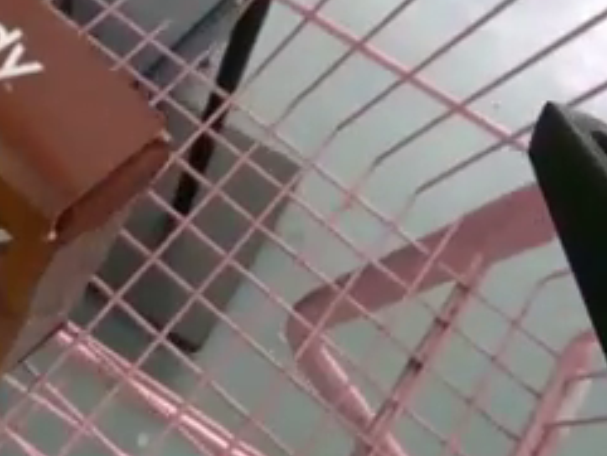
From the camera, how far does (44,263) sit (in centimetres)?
19.8

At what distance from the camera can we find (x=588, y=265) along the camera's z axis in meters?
0.116

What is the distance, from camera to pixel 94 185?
0.184 metres

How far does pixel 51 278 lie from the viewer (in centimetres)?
21.6

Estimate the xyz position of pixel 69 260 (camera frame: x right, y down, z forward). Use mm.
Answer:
(-64, 9, 218)

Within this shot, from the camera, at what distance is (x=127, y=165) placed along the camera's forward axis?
19.2 cm

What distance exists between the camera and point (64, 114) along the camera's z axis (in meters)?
0.186

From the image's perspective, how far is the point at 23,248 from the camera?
0.198 metres

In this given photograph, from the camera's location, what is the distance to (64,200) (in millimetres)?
180

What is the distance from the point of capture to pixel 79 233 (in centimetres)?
19.7
